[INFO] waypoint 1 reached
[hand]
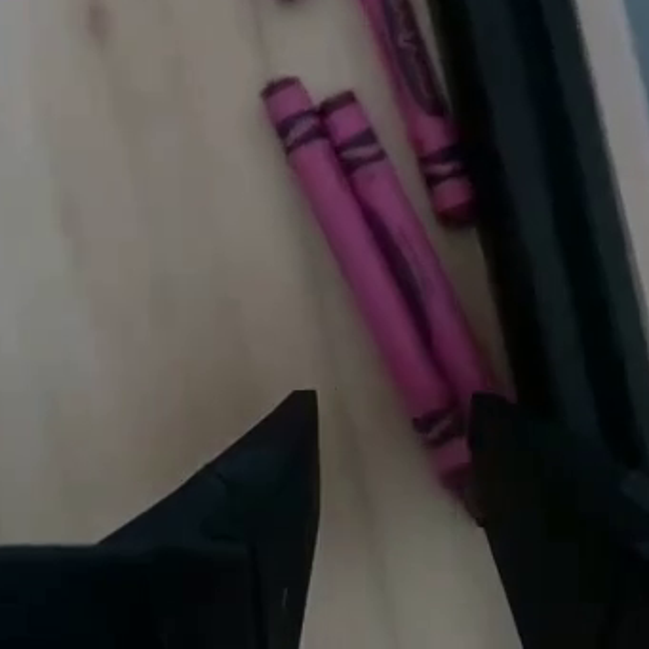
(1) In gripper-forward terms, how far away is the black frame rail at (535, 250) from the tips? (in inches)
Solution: 0.6
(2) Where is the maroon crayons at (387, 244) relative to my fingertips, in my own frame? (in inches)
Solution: left: 0.1; up: 1.0; forward: 0.8
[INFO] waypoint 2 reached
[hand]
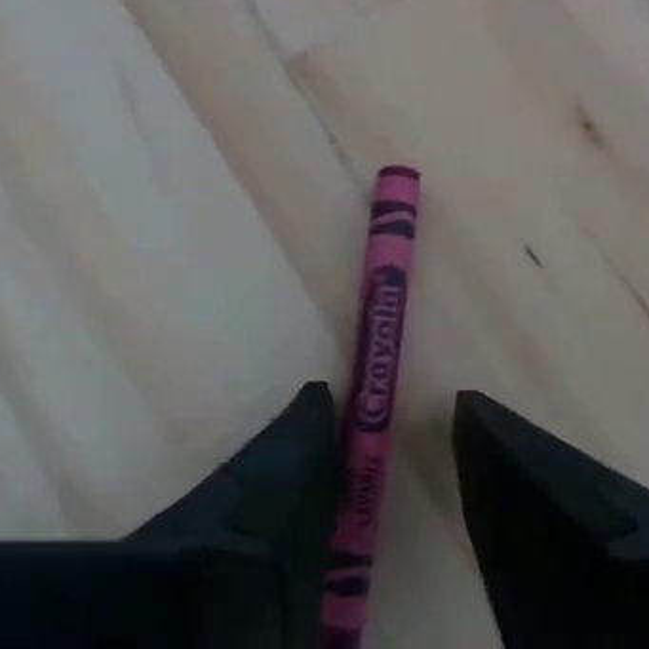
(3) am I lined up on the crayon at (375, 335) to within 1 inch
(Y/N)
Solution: Y
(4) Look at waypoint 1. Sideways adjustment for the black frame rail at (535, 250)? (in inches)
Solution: right: 1.0
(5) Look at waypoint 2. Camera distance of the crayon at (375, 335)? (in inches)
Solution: 4.1
